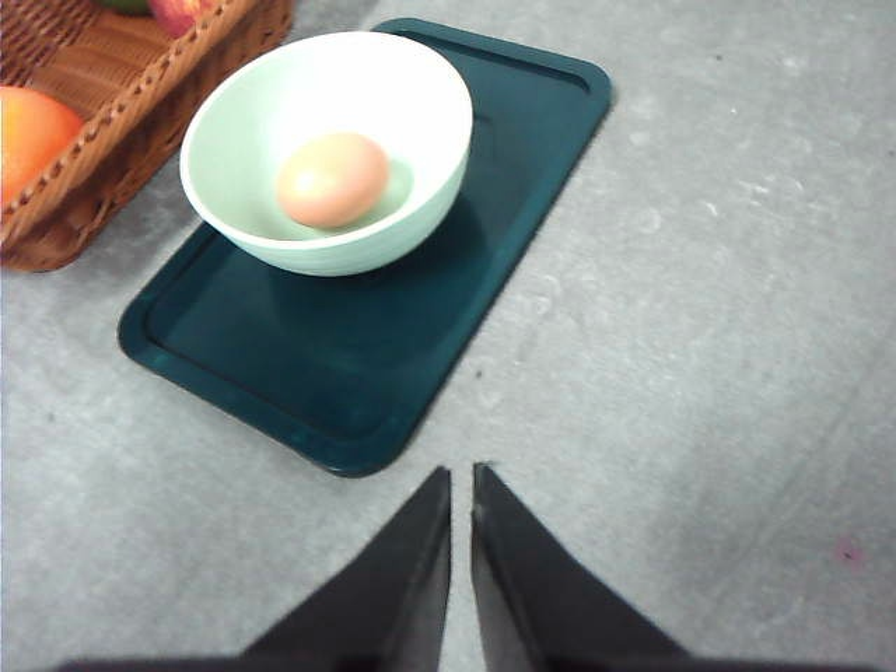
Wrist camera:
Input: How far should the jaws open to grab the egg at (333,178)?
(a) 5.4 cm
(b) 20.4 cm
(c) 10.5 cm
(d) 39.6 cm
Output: a
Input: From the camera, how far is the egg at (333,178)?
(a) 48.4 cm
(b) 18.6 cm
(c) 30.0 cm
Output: c
